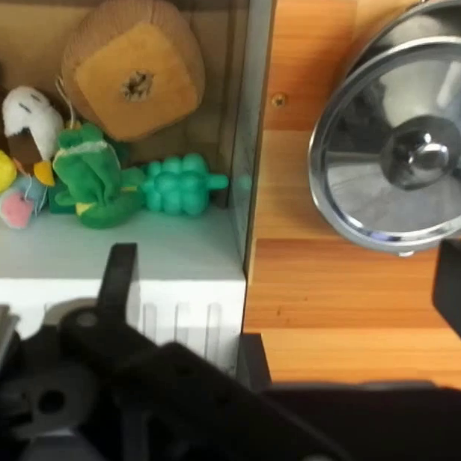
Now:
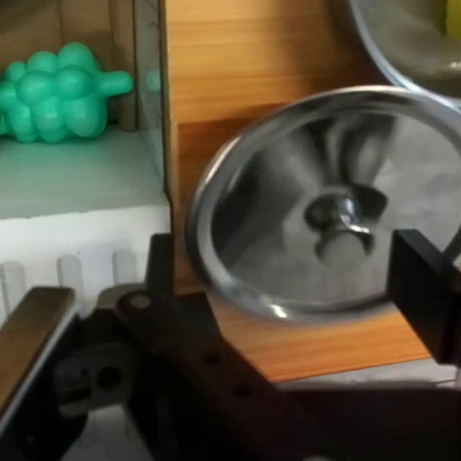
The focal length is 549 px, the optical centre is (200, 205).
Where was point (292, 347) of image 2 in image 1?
[310, 372]
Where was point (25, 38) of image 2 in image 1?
[160, 143]
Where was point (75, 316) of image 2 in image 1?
on the gripper
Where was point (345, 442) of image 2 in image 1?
on the gripper
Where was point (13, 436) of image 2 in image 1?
on the gripper
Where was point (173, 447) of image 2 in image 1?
on the gripper
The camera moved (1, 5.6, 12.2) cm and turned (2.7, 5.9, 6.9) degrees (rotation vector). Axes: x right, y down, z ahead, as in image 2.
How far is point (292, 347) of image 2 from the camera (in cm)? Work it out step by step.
Match in image 1: (310, 372)
Lens distortion: small
With the camera's turn undone = (310, 372) rotated by (-2.7, -5.9, -6.9) degrees = (274, 386)
Disparity in y = 386 - 347 = 39 px
Pixels from centre = 386 - 205 = 181 px
Depth = (focal length * move down - pixels from centre * move ahead) / disparity = (549 * 5.6 - 181 * 12.2) / 39 = (3074.4 - 2208.2) / 39 = 866.2 / 39 = 22.2 cm
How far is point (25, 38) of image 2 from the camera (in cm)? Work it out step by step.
Match in image 1: (160, 143)
Lens distortion: small
With the camera's turn undone = (160, 143) rotated by (-2.7, -5.9, -6.9) degrees = (97, 177)
Disparity in y = 177 - 38 = 139 px
Pixels from centre = 177 - 205 = -28 px
Depth = (focal length * move down - pixels from centre * move ahead) / disparity = (549 * 5.6 - (-28) * 12.2) / 139 = (3074.4 - (-341.6)) / 139 = 3416 / 139 = 24.6 cm
